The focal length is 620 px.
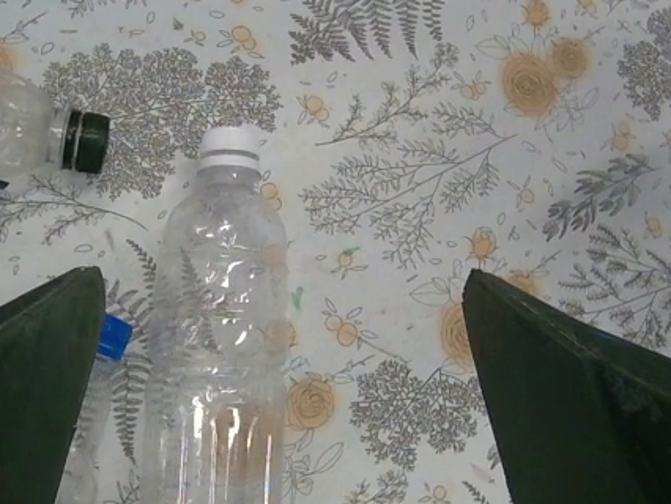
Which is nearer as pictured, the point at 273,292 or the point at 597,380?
the point at 597,380

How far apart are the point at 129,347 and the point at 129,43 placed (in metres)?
0.167

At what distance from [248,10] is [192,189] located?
11.6 cm

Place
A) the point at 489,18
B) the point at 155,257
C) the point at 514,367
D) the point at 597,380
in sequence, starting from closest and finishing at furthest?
the point at 597,380, the point at 514,367, the point at 155,257, the point at 489,18

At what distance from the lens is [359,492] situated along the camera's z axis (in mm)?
342

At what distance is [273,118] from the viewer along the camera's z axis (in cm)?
35.4

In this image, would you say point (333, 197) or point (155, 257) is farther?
point (333, 197)

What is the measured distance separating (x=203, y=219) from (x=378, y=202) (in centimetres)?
10.5

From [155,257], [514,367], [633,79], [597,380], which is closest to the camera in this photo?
[597,380]

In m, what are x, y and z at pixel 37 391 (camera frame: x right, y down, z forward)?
(-0.055, 0.026, 0.111)

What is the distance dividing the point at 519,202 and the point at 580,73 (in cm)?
11.1

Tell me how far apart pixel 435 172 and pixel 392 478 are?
0.585 ft

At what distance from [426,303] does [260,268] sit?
101 mm

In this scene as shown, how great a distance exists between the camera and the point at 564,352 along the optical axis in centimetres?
9.9

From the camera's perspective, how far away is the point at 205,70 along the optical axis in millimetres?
344

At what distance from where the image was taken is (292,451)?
0.333 meters

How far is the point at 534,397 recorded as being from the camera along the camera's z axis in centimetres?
11.2

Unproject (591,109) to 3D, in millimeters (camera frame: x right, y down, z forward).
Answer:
(175, -98, 430)

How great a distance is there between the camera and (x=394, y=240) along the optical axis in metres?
0.368

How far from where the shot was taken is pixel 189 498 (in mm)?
312

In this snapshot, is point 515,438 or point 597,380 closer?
point 597,380

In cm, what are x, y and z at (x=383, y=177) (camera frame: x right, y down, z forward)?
(2.8, -4.5, 37.2)

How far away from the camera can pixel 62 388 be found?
124mm
